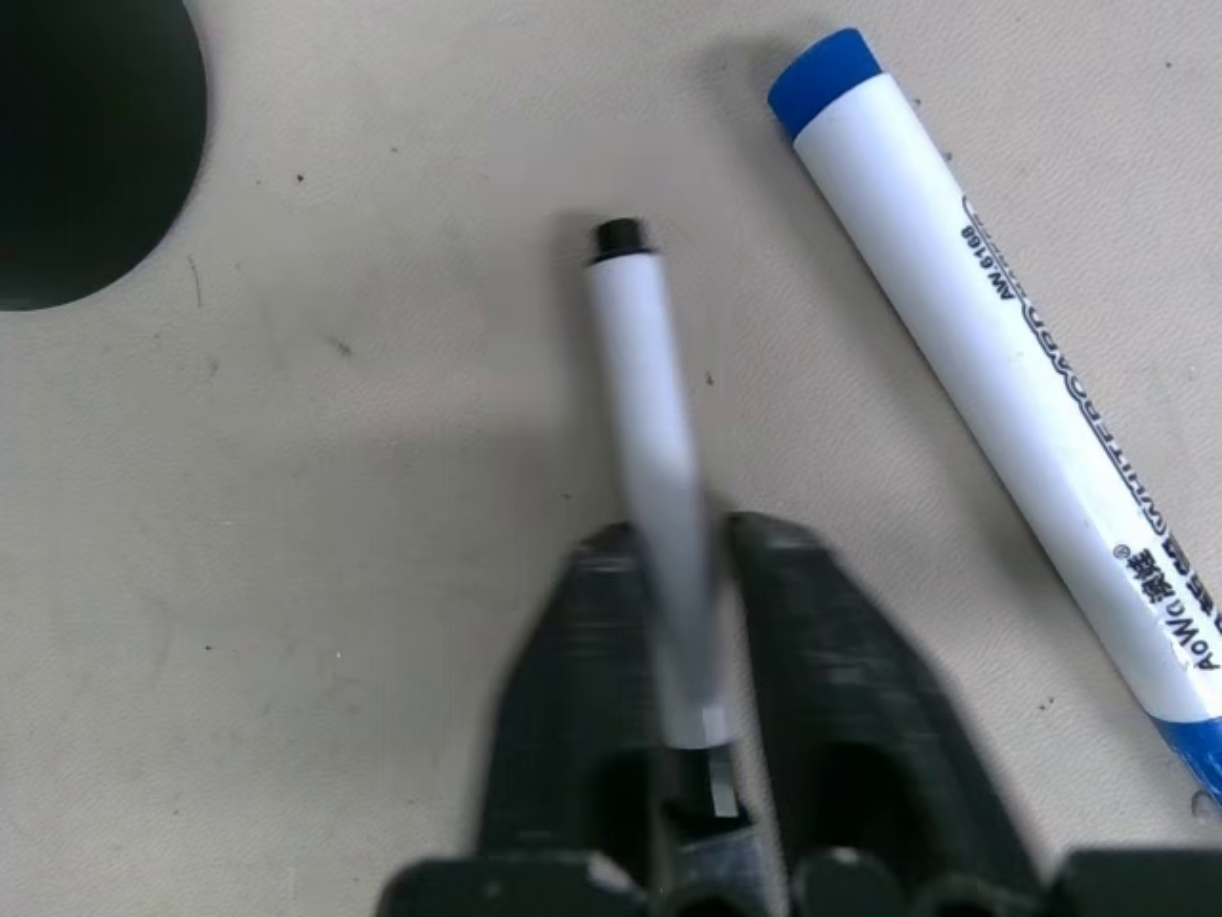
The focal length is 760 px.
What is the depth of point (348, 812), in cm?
11.8
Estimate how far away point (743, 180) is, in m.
0.106
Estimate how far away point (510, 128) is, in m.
0.109
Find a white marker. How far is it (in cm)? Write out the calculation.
Location: (863, 144)
Endpoints: (981, 445), (1080, 383)
Size in pixels = √((1080 − 981)² + (445 − 383)²) = 117 px
True size ≈ 1.4 cm
Depth = focal length × true size / size in pixels = 760 × 1.4 / 117 = 9.1 cm
